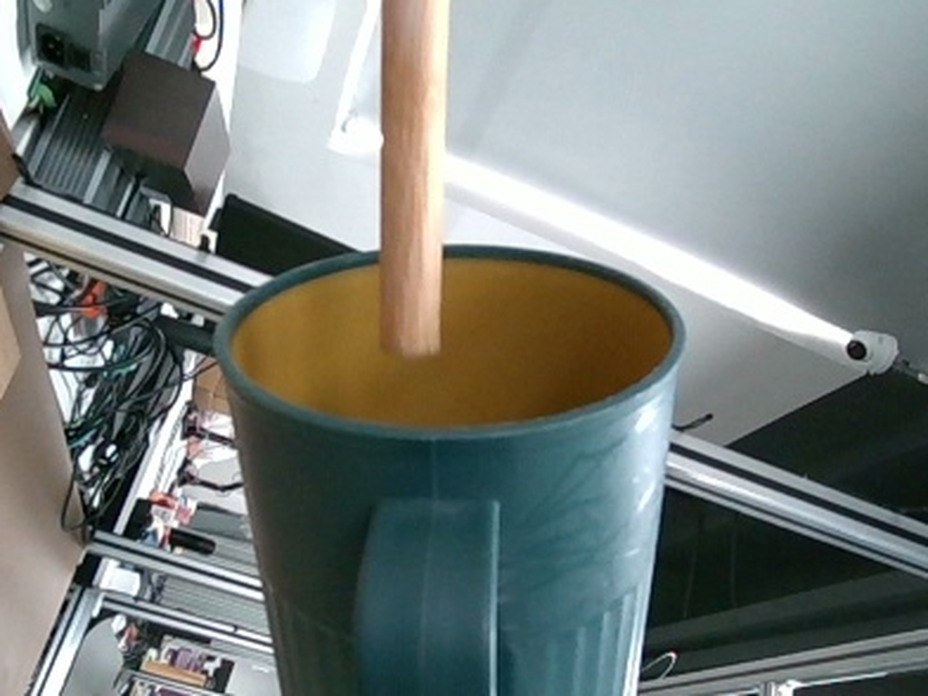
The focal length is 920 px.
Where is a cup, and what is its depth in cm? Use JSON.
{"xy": [455, 505], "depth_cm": 12.5}
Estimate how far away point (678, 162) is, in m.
2.968
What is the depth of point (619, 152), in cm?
299.2
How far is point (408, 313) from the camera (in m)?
0.159
